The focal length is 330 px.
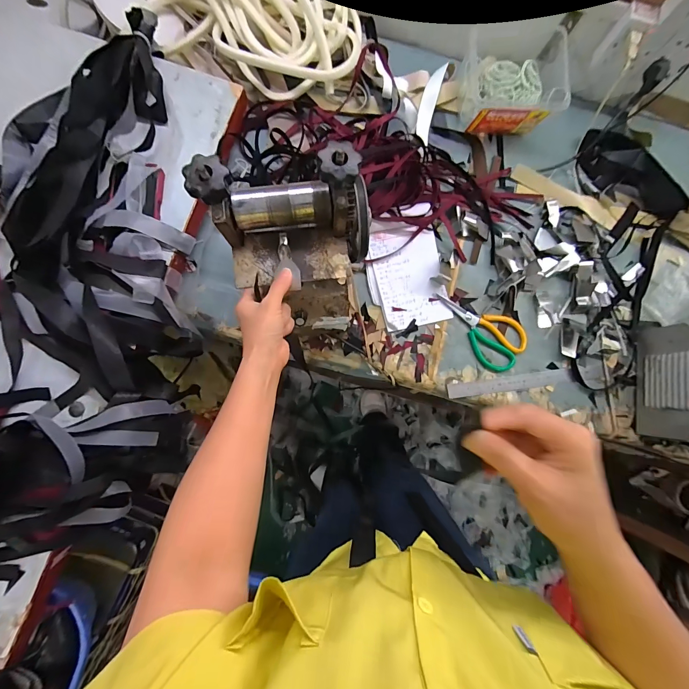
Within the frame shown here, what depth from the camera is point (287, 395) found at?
51.15 inches

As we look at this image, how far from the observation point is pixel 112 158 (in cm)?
57.7

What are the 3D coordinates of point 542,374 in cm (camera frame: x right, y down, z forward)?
(38.7, 5.8, 63.9)

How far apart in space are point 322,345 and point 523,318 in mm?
402

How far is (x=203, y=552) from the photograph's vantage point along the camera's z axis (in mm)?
271

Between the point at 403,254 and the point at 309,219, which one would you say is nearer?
the point at 309,219

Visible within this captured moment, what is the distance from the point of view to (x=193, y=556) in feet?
0.88

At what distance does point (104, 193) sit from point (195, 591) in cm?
63.5

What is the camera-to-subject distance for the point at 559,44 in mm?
630

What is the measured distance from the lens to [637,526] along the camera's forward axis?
1.22m

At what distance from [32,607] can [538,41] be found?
1.35 metres

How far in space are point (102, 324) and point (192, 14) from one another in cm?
67.7

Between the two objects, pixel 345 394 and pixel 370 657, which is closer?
pixel 370 657

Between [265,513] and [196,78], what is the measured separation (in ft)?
4.30

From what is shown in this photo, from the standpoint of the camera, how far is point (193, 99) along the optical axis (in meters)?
0.61

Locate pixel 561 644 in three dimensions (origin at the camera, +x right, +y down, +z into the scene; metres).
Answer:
(0.153, 0.211, 0.230)

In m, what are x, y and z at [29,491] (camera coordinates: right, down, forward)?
(-0.462, 0.216, 0.479)

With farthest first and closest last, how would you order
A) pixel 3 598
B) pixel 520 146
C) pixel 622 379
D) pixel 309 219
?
pixel 520 146, pixel 622 379, pixel 3 598, pixel 309 219

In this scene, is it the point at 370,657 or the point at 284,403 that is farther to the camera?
the point at 284,403

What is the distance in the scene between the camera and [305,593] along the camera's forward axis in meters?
0.28

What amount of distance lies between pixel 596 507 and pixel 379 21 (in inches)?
35.52

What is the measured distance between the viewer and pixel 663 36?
57.1cm

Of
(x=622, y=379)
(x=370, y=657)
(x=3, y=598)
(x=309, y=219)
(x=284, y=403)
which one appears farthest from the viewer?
(x=284, y=403)
